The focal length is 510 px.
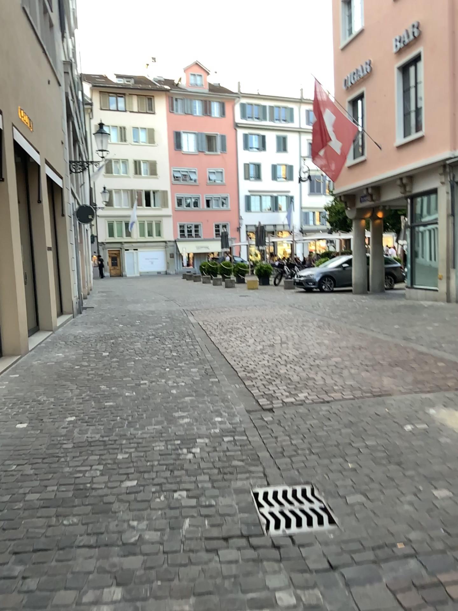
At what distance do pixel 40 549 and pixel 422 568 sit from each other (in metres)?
1.70

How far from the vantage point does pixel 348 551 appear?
2.31 metres

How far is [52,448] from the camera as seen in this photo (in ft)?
11.9

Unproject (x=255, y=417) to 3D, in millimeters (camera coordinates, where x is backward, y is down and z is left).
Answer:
(-4293, 1003, -230)

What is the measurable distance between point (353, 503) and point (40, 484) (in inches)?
71.6

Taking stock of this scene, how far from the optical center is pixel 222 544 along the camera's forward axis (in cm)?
238

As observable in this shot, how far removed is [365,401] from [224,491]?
6.70 ft

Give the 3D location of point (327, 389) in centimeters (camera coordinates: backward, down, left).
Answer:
(-495, 88, -96)

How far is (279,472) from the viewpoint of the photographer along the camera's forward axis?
321 cm

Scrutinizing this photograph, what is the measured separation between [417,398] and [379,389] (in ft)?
1.39

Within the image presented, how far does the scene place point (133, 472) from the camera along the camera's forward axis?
321 cm

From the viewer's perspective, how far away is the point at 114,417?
433 centimetres

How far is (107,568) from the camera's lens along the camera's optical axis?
2195 millimetres

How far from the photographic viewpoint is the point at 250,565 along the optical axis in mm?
2215

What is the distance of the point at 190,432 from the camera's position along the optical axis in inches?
156

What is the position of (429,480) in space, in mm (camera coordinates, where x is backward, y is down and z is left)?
(-2957, 1052, -1171)
